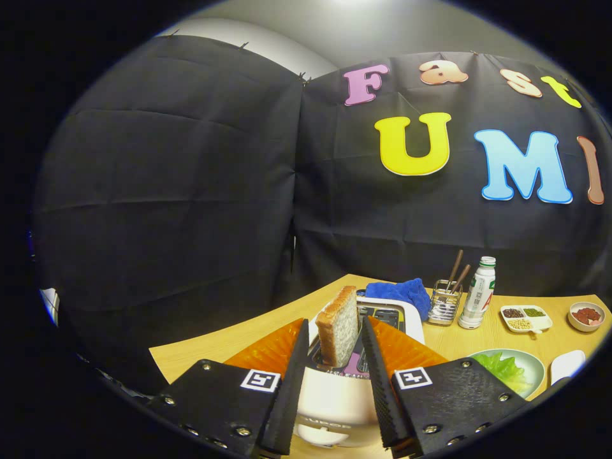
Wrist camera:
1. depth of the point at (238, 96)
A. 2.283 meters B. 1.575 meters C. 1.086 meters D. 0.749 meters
D
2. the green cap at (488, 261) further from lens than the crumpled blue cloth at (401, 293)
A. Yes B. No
B
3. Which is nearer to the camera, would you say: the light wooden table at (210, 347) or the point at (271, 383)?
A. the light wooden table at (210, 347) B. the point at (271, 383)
B
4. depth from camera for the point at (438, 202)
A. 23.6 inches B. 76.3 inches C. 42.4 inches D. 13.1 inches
A
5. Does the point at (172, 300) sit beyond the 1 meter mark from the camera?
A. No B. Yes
A
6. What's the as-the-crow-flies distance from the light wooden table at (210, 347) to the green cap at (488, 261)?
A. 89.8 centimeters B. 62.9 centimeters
B
